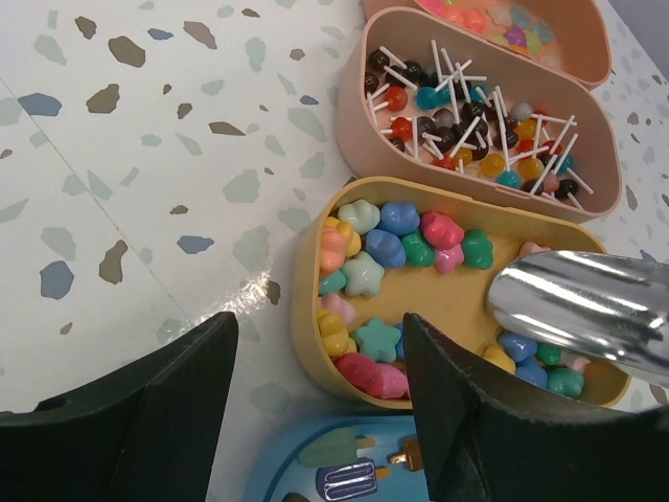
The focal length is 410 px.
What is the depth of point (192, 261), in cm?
18.9
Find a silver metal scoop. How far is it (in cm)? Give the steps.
Location: (591, 303)
Endpoints: (573, 350), (608, 255)
Apparent size = sqrt((608 - 573)^2 + (350 - 255)^2) = 101 px
Physical size: about 5.1 cm
Depth = focal length * physical size / apparent size = 410 * 5.1 / 101 = 20.7 cm
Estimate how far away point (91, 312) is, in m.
0.17
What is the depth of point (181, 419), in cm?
9.5
